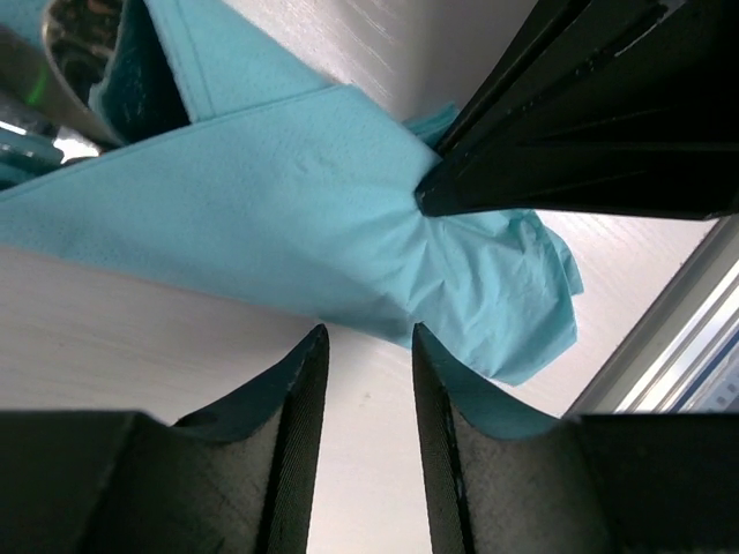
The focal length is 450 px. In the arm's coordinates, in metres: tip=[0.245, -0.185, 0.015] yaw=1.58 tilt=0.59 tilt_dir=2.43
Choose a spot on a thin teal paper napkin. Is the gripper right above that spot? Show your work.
Thin teal paper napkin: pixel (289, 219)
Going straight down, the gripper lands at: (363, 328)
Error right in the image ≈ -0.023 m
Error up in the image ≈ 0.043 m
Image right, in the arm's axes = (cos(yaw), sin(yaw)) = (cos(1.58), sin(1.58)) = (-0.009, 1.000)
Image up, in the arm's axes = (-sin(yaw), cos(yaw)) = (-1.000, -0.009)
Move = error right × image right + error up × image up = -0.023 × (-0.009, 1.000) + 0.043 × (-1.000, -0.009) = (-0.043, -0.023) m
New position = tip + move = (0.245, -0.185) + (-0.043, -0.023) = (0.202, -0.208) m
Distance to move = √((-0.043)² + (-0.023)²) = 0.049 m
Lined up (within 0.02 m)? 0.049 ≥ 0.02, so no
